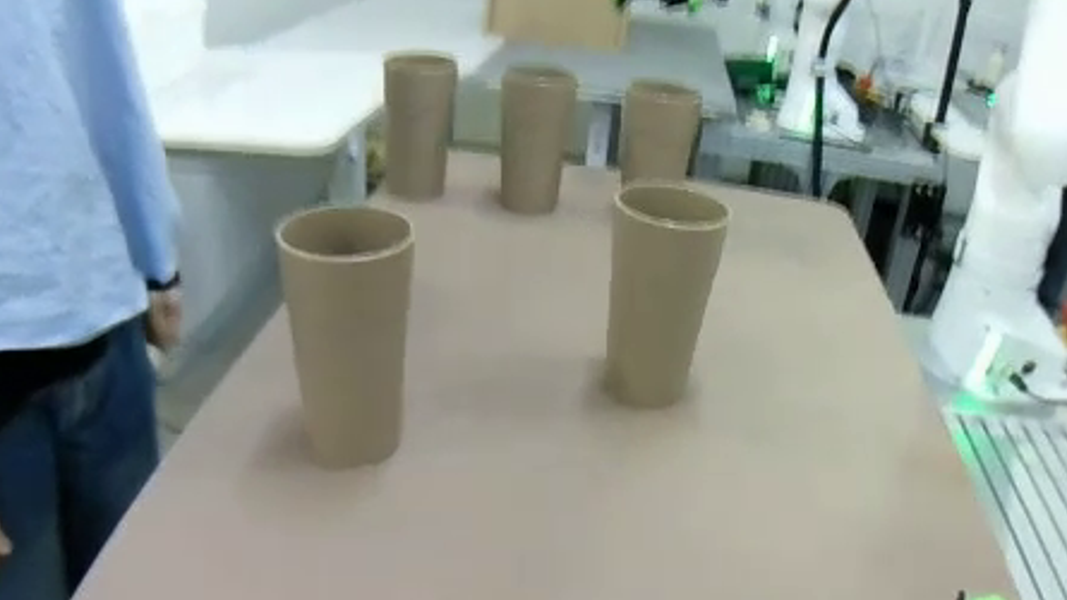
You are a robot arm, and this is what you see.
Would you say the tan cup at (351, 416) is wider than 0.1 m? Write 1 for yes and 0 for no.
0
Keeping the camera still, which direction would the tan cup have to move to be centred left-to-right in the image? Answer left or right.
right
